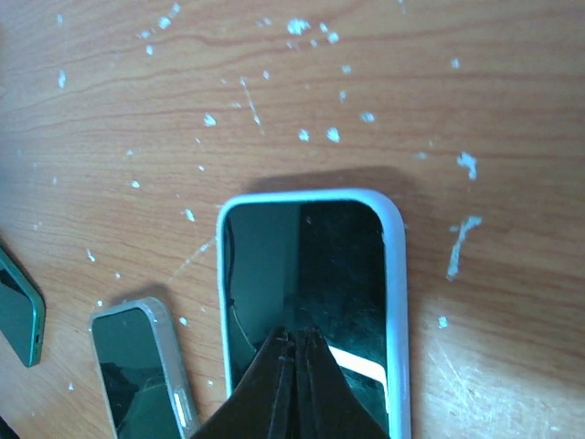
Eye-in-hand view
### If a curtain were drawn across the photo starting from the left edge, would the phone near (141,369) be hidden before the centre is?
A: no
B: yes
B

### With the camera turning rightward, would whatever is at the centre of the current view leave the shot earlier or later than the case near (159,315)?
A: later
B: earlier
A

### Where should a robot be, right or left of the phone near (141,369), to pull it away from the side edge of the picture it's nearest?
A: right
B: left
A

